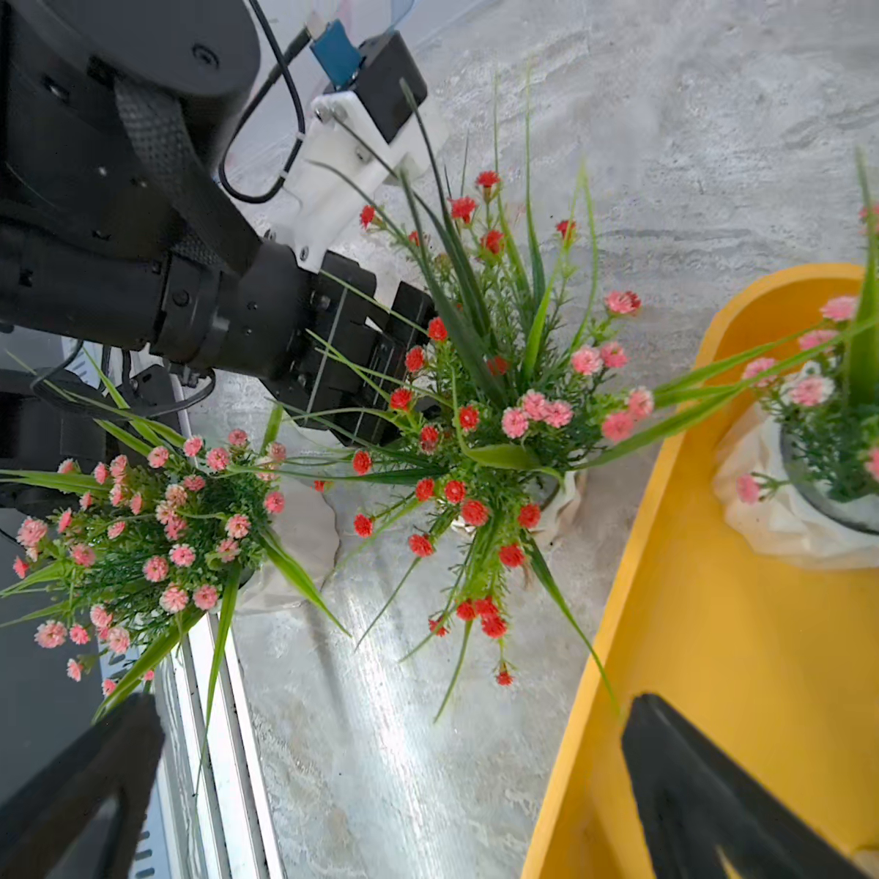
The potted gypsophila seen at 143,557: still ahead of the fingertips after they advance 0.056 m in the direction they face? Yes.
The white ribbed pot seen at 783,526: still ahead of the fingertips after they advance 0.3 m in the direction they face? No.
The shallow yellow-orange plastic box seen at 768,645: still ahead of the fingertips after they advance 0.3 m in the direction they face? No.
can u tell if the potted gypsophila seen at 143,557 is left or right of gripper Left, that's it.
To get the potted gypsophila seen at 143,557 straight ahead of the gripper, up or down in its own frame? To aim directly at the potted gypsophila seen at 143,557, the end effector must shift, in its own frame, down.
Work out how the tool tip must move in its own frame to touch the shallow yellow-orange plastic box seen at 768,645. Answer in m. The gripper should go 0.193 m to the right, 0.117 m down and 0.125 m forward.
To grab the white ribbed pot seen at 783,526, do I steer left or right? My answer: right.
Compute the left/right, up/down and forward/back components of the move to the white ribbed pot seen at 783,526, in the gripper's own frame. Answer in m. Measured from the fingertips in gripper coordinates, the white ribbed pot seen at 783,526 lies 0.185 m to the right, 0.053 m down and 0.135 m forward.
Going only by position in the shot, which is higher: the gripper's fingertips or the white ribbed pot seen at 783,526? In the shot, the white ribbed pot seen at 783,526 appears higher than the gripper's fingertips.
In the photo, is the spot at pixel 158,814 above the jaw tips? No.
